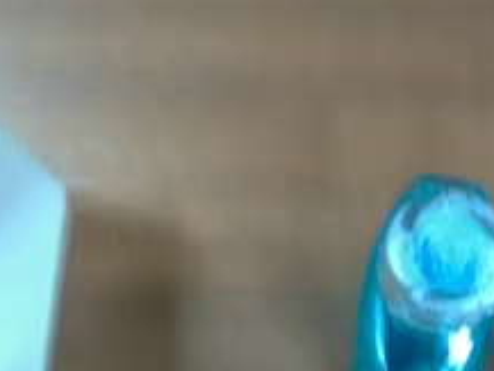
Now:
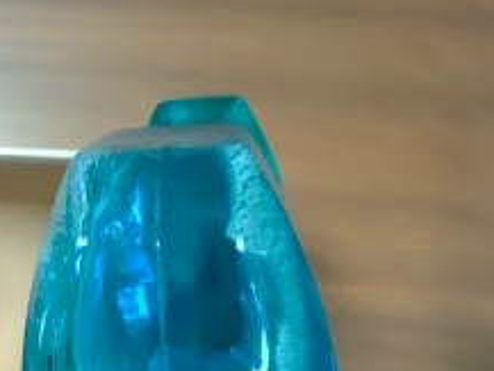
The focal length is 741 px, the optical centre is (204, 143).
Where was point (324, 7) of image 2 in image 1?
[186, 1]
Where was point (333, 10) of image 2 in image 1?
[194, 3]
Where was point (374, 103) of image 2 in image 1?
[230, 84]
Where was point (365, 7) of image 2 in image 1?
out of view
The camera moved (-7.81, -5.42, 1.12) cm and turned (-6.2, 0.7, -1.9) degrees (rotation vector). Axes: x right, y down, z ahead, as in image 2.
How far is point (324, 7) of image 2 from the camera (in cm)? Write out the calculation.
In image 1: (186, 1)
Lens distortion: small
Without the rotation = (186, 1) rotated by (6.2, -0.7, 1.9) degrees = (183, -85)
Shift in x = 183 - 324 = -141 px
Pixels from centre = 183 - 204 = -21 px
Depth = (focal length * move right - pixels from centre * move ahead) / shift = (741 * (-7.81) - (-21) * 1.12) / (-141) = (-5787.21 - (-23.52)) / (-141) = -5763.69 / (-141) = 40.9 cm
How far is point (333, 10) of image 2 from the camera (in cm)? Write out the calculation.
In image 1: (194, 3)
Lens distortion: small
Without the rotation = (194, 3) rotated by (6.2, -0.7, 1.9) degrees = (191, -83)
Shift in x = 191 - 333 = -142 px
Pixels from centre = 191 - 204 = -13 px
Depth = (focal length * move right - pixels from centre * move ahead) / shift = (741 * (-7.81) - (-13) * 1.12) / (-142) = (-5787.21 - (-14.56)) / (-142) = -5772.65 / (-142) = 40.7 cm
